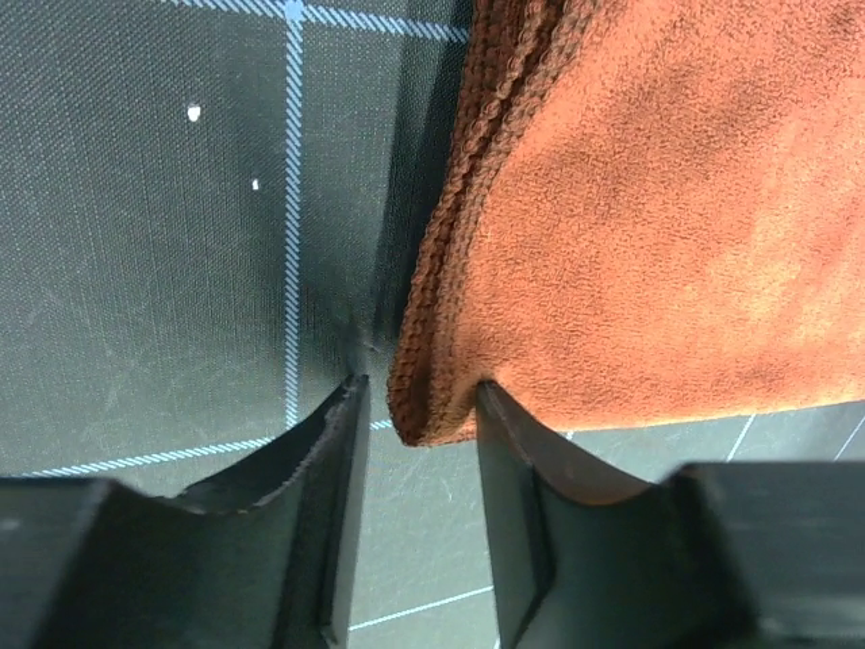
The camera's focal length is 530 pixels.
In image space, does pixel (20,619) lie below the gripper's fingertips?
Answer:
Yes
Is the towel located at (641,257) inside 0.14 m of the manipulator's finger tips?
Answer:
Yes
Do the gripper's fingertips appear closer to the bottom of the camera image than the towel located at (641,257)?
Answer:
Yes
